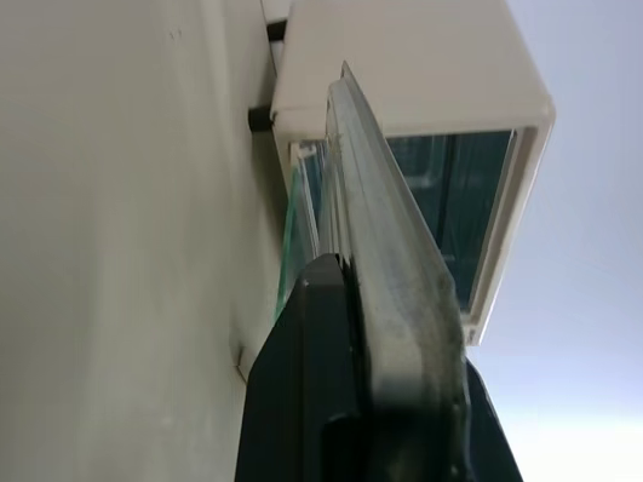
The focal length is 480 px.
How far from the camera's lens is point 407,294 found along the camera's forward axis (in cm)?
6.5

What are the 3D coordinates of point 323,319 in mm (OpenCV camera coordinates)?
(0, 11, 69)

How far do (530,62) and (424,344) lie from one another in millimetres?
300

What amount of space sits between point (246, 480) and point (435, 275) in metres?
0.036

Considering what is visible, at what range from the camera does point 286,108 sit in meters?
0.282

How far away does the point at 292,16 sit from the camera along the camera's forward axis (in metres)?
0.356

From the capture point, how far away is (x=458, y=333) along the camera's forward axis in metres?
0.063

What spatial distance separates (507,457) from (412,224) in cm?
3.4

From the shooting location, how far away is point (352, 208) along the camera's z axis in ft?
0.265

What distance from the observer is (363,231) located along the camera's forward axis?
2.95 inches

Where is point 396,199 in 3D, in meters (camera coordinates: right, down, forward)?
(0.012, -0.007, 0.079)

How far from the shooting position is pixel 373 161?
90 mm

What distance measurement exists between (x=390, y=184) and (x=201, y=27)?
0.547ft

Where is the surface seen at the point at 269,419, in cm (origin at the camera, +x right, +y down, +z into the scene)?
(-0.7, 2.3, 6.2)

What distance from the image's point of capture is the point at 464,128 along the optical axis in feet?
0.947

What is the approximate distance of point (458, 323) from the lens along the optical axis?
0.064 m
